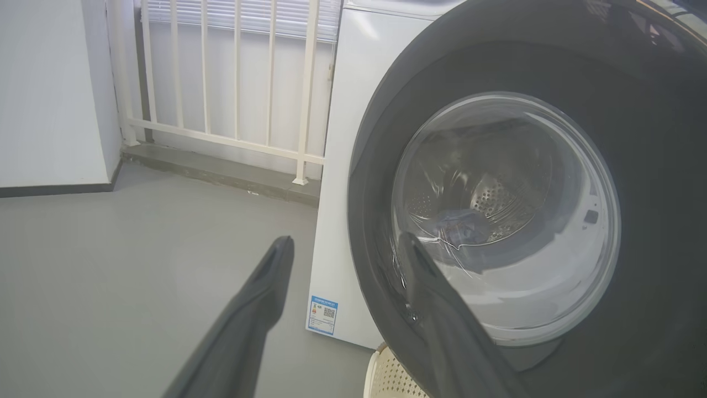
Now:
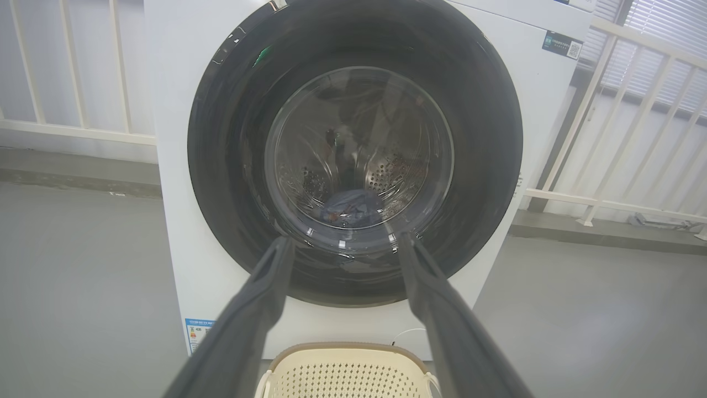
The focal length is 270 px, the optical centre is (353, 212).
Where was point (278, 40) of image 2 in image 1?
[430, 87]
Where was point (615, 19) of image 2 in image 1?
out of view
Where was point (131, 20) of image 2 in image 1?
[282, 55]
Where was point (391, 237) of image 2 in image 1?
[496, 258]
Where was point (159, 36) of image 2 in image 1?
[340, 83]
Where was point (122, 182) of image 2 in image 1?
[257, 184]
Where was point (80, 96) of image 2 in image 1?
[238, 115]
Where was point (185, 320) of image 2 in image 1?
[312, 297]
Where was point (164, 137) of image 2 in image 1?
[329, 155]
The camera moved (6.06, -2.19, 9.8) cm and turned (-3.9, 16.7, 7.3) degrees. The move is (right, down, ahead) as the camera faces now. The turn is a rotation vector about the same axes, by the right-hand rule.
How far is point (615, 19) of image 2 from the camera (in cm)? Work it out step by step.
In image 1: out of view, so can't triangulate
Depth by eye ≈ 110.3 cm
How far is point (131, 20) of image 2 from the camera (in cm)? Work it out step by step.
In image 1: (282, 55)
Lens distortion: too large to triangulate
Depth by eye ≈ 94.7 cm
